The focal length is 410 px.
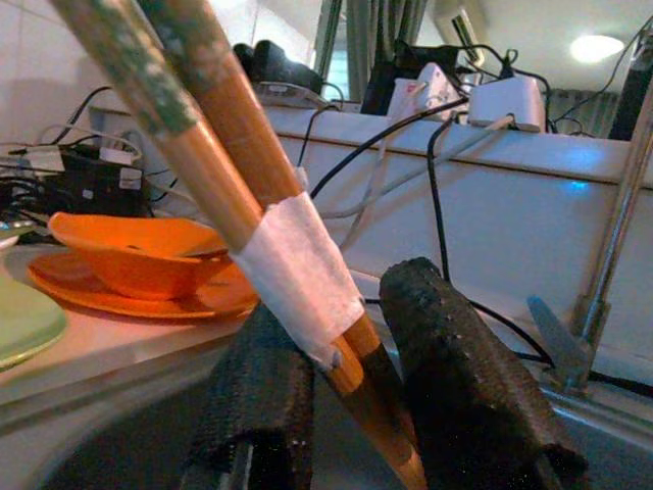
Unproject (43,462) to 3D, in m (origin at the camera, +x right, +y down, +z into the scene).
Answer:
(-0.126, 0.099, 0.186)

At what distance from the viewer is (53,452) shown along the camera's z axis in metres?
0.193

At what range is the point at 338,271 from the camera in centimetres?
6.7

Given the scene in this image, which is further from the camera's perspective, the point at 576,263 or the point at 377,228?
the point at 377,228

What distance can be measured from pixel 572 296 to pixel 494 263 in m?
0.078

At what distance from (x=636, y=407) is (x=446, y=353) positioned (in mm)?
401

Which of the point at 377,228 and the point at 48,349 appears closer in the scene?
the point at 48,349

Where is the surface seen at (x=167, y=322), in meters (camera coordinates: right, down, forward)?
(-0.134, 0.068, 0.354)

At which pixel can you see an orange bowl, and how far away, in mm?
(128, 251), 329 mm

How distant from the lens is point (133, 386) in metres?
0.252

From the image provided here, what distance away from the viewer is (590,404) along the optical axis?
33.8cm

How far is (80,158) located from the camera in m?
0.643

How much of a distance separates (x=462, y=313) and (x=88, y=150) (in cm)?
74.2

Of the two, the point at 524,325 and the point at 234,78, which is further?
the point at 524,325

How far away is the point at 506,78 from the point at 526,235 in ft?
0.524

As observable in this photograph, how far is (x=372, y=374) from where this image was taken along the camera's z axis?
75 millimetres

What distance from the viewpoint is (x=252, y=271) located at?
2.43 inches

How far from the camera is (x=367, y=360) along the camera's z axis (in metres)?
0.073
